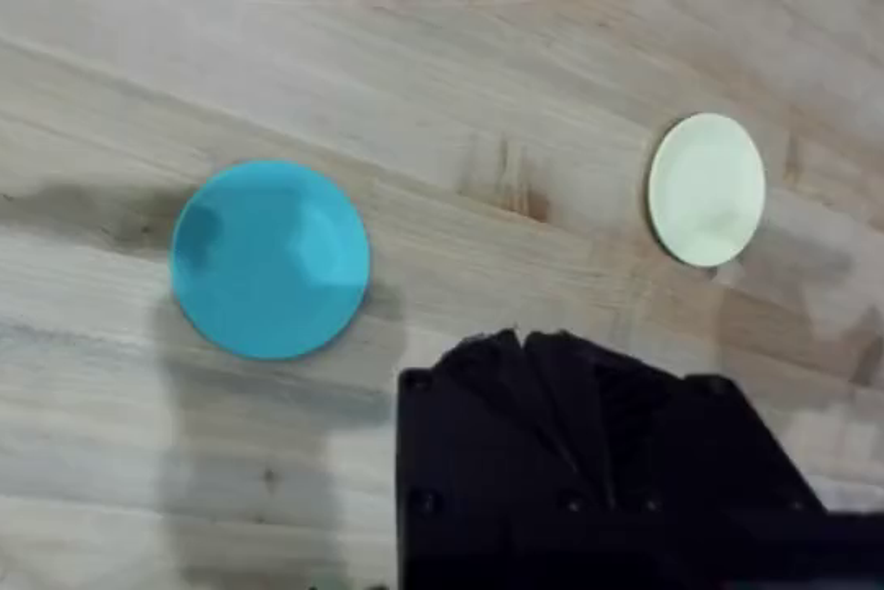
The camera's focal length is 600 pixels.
How far into the scene is the cream-yellow plate seen at 708,166, counting from the camera?

455 mm or so.

How wide is the teal plate seen at 270,254, so I know how far to open the claw?

I'd estimate 114 mm.

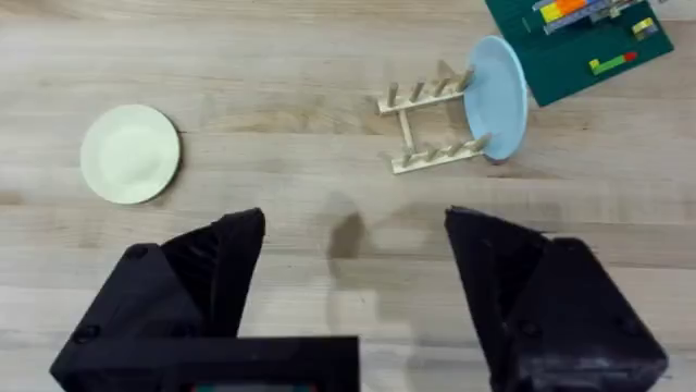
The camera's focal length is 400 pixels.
How far into the scene is the pale blue plate seen at 496,105, counting from the camera?

376 mm or so.

How wide is the cream-yellow plate seen at 132,150, so I know how far to open the claw?

I'd estimate 117 mm.

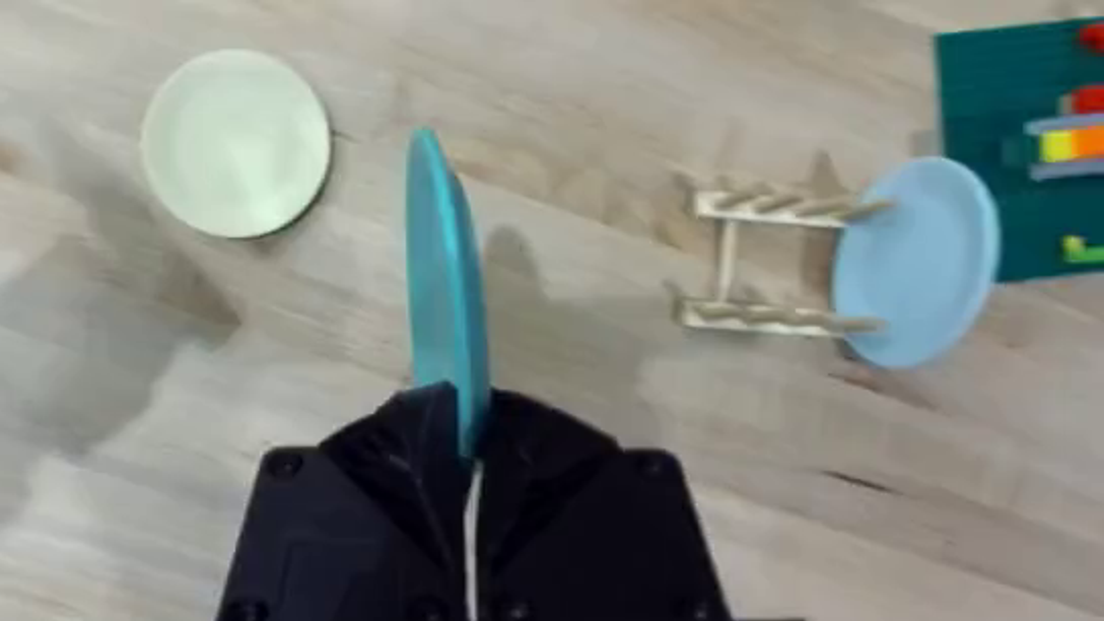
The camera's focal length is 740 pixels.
How far into the scene is the green baseplate, counting from the camera?

465 mm or so.

